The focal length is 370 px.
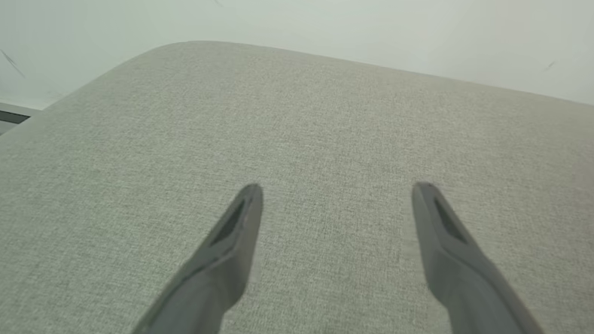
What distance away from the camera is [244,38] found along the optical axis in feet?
2.169

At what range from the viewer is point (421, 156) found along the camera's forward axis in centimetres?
27.7

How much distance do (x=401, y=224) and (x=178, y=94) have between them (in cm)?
24.2

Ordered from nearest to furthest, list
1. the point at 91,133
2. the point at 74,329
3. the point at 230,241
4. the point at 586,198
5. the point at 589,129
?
the point at 230,241, the point at 74,329, the point at 586,198, the point at 91,133, the point at 589,129

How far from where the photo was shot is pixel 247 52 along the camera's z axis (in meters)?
0.468

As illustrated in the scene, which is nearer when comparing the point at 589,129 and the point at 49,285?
the point at 49,285

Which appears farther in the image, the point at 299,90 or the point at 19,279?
the point at 299,90

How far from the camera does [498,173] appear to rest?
264 mm

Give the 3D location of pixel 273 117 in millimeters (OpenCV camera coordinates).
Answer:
(-19, -42, 317)

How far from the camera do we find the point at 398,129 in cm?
31.0

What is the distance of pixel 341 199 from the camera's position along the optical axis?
0.239m

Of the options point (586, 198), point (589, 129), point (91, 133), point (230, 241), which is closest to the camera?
point (230, 241)

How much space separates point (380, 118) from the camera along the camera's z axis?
32.3 centimetres

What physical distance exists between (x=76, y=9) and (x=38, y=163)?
1.840ft

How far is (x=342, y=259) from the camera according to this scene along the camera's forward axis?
20.4 cm

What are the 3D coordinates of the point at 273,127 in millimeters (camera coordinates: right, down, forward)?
(-18, -32, 305)

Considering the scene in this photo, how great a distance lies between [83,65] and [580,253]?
86.0 cm

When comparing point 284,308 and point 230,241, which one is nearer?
point 230,241

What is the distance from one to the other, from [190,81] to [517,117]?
33.0 cm

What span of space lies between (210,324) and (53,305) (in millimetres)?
158

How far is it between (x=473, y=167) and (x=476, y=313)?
22.8 cm

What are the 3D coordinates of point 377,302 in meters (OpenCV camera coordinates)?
(0.043, 0.072, 0.186)

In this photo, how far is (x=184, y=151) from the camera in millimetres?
278
